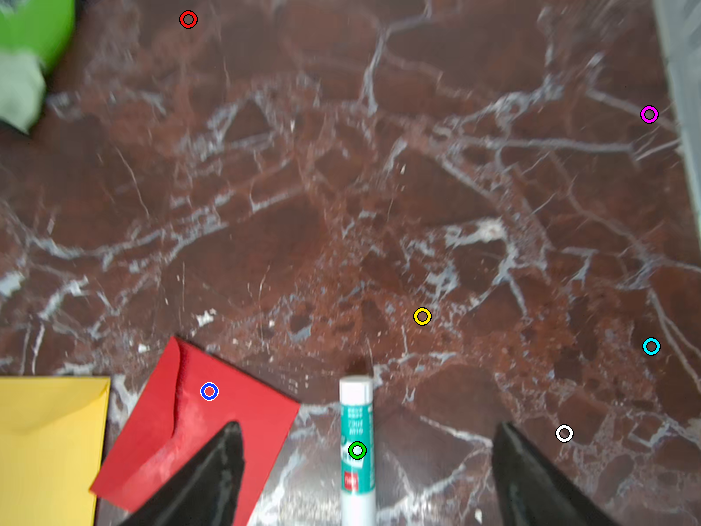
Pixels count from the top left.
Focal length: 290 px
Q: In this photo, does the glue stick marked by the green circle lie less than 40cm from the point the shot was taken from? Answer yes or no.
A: yes
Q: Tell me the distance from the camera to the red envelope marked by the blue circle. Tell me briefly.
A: Depth: 22.6cm.
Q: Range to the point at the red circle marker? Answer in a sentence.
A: I'd say 28.4cm.
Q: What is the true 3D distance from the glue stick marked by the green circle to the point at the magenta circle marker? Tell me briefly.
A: Roughly 36.5cm.
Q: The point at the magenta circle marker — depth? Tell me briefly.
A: Estimated at 25.4cm.
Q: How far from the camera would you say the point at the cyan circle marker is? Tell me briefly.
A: 22.2cm from the camera.
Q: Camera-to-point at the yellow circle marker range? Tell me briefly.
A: Somewhere near 23.3cm.
